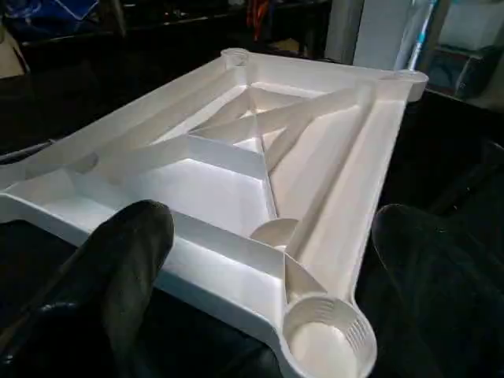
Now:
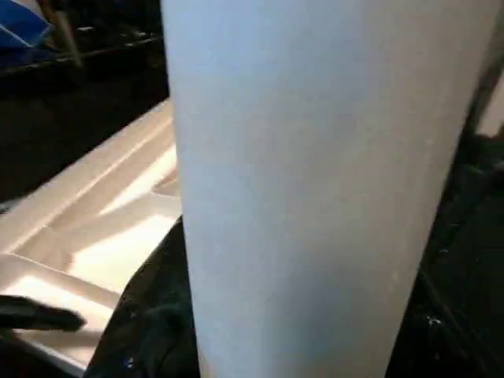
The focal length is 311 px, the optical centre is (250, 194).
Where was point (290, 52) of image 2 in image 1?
out of view
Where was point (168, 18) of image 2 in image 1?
out of view
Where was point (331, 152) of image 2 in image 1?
out of view
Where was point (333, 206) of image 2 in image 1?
out of view
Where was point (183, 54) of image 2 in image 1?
out of view
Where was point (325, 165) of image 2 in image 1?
out of view
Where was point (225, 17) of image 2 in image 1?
out of view
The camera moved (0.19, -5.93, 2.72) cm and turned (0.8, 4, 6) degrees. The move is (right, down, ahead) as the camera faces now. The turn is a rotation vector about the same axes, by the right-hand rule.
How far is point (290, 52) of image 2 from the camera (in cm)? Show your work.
Same point in image 1: out of view, so can't triangulate
Depth ~ 4.1 cm
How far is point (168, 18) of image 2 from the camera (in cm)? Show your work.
Same point in image 1: out of view, so can't triangulate
Depth ~ 4.8 cm
